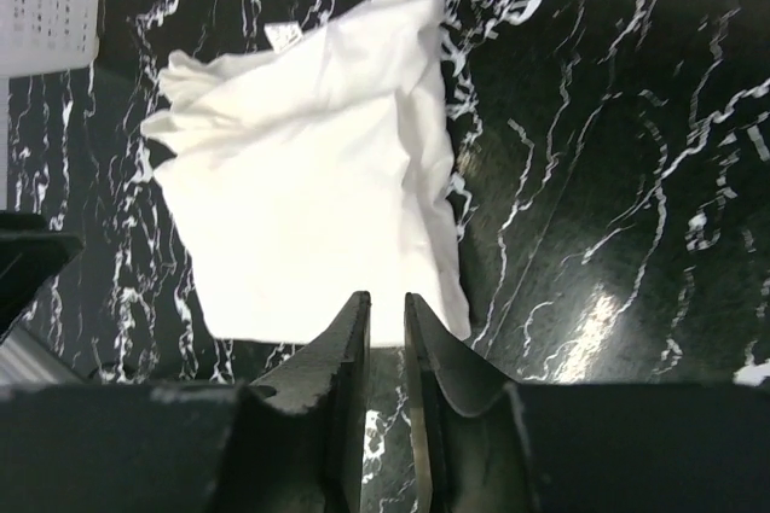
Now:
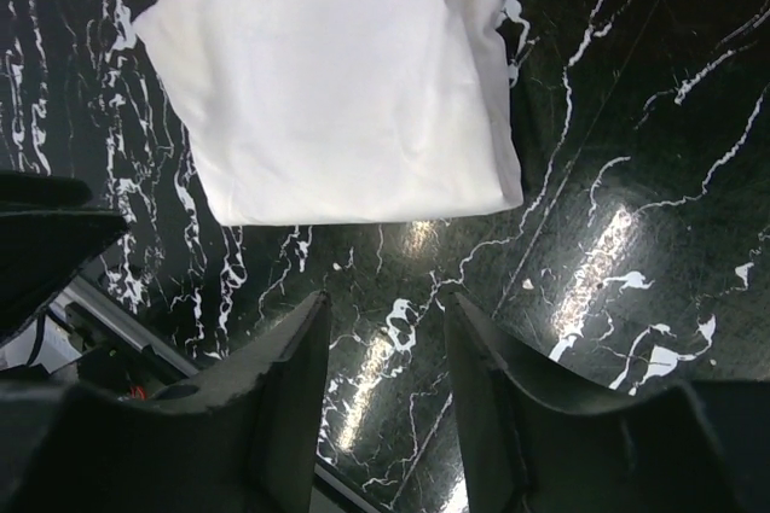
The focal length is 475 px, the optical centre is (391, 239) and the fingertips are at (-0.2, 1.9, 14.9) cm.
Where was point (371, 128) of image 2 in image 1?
[344, 271]
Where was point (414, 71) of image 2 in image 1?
[379, 232]
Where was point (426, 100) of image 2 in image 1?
[388, 255]
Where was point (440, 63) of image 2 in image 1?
[399, 228]
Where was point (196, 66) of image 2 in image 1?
[204, 208]
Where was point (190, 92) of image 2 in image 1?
[197, 226]
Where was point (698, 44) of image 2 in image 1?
[594, 222]
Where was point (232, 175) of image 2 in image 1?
[227, 296]
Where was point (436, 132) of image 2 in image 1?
[397, 279]
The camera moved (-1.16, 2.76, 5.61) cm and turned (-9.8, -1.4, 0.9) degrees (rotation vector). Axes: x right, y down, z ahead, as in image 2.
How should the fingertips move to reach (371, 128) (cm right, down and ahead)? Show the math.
Match in image 1: (344, 271)
Lens distortion: small
Corrected for the turn = (344, 271) rotated by (9.8, 1.4, -0.9) degrees = (355, 190)
Parallax in y = 190 − 128 = 62 px
Pixels from centre = 190 − 239 = -49 px
Depth = (focal length × move down − pixels from centre × move ahead) ÷ parallax = (475 × 2.76 − (-49) × 5.61) ÷ 62 = (1311 − (-274.89)) ÷ 62 = 1585.89 ÷ 62 = 25.6 cm
Right of the camera = (x − centre x) × depth ÷ focal length = (371 − 391) × 25.6 ÷ 475 = -1.1 cm
Down from the camera = (y − centre y) × depth ÷ focal length = (128 − 239) × 25.6 ÷ 475 = -6.0 cm
From the fingertips = (right, down, depth) − fingertips = (-1.1, -6.0, 25.6) − (-0.2, 1.9, 14.9) = (-0.9, -7.9, 10.7) cm
Is that point where the fingertips would close? no
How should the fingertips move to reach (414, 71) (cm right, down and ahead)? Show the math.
Match in image 1: (379, 232)
Lens distortion: small
Corrected for the turn = (379, 232) rotated by (9.8, 1.4, -0.9) degrees = (390, 150)
Parallax in y = 150 − 71 = 79 px
Pixels from centre = 150 − 239 = -89 px
Depth = (focal length × move down − pixels from centre × move ahead) ÷ parallax = (475 × 2.76 − (-89) × 5.61) ÷ 79 = (1311 − (-499.29)) ÷ 79 = 1810.29 ÷ 79 = 22.9 cm
Right of the camera = (x − centre x) × depth ÷ focal length = (414 − 391) × 22.9 ÷ 475 = 1.1 cm
Down from the camera = (y − centre y) × depth ÷ focal length = (71 − 239) × 22.9 ÷ 475 = -8.1 cm
From the fingertips = (right, down, depth) − fingertips = (1.1, -8.1, 22.9) − (-0.2, 1.9, 14.9) = (1.3, -10.0, 8.0) cm
Is that point where the fingertips would close? no
